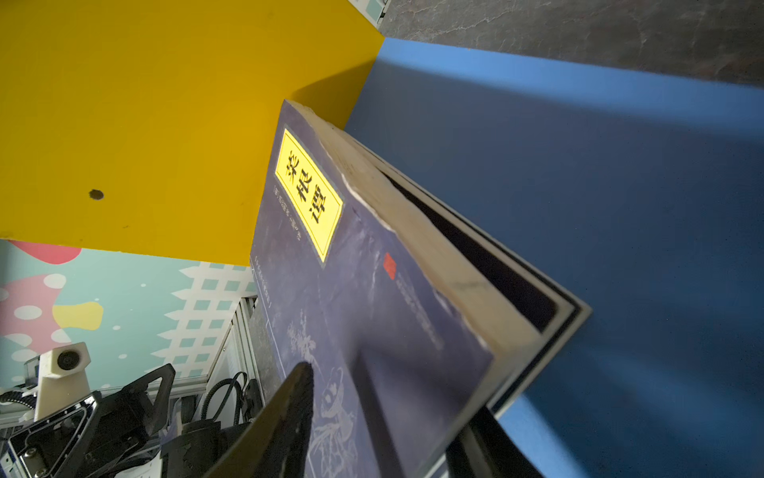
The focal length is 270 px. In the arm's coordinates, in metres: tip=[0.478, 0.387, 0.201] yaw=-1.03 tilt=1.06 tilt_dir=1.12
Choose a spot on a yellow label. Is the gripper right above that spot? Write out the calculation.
Yellow label: pixel (316, 201)
Going straight down, the gripper lands at: (372, 381)
Offset right in the image ≈ -0.022 m
Offset up in the image ≈ 0.069 m
Image right, in the arm's axes = (cos(yaw), sin(yaw)) = (cos(-1.03), sin(-1.03)) = (0.515, -0.857)
Image up, in the arm's axes = (-sin(yaw), cos(yaw)) = (0.857, 0.515)
Move = offset right × image right + offset up × image up = -0.022 × (0.515, -0.857) + 0.069 × (0.857, 0.515) = (0.048, 0.054) m
Goal = tip + move = (0.478, 0.387) + (0.048, 0.054) = (0.526, 0.441) m
Distance to move = √(0.048² + 0.054²) = 0.072 m
Lined up (within 0.02 m)? 0.072 ≥ 0.02, so no
